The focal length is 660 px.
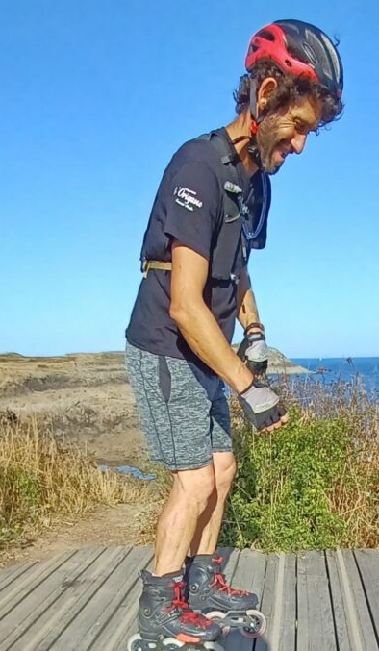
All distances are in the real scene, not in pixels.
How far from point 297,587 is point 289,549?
1.97 feet

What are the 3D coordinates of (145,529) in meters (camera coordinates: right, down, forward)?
(-0.31, 1.43, 4.54)

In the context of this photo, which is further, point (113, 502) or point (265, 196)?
point (113, 502)

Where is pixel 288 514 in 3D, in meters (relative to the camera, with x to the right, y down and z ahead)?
(0.63, 1.20, 4.07)

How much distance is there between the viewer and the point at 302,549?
385 cm

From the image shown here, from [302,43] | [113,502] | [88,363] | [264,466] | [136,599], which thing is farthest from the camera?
[88,363]

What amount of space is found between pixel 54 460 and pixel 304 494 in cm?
251

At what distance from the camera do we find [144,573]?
8.24 feet

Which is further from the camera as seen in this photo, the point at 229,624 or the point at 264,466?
the point at 264,466

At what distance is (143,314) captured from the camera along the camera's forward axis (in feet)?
8.30

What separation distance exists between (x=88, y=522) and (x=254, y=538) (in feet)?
4.94

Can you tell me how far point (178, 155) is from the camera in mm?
2436

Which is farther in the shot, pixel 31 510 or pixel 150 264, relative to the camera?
pixel 31 510

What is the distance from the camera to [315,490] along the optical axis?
14.0 feet

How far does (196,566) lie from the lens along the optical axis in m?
2.74

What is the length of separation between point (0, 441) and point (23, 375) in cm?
2100

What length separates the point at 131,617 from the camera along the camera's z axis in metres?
2.93

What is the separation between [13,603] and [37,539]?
1.27 m

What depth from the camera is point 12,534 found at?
4337 millimetres

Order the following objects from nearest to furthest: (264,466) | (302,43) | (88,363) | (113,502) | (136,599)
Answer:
(302,43) → (136,599) → (264,466) → (113,502) → (88,363)

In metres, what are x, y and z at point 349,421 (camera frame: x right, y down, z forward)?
(1.20, 0.72, 4.85)

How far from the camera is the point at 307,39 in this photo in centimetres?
243

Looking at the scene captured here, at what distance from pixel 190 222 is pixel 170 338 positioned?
1.51 ft
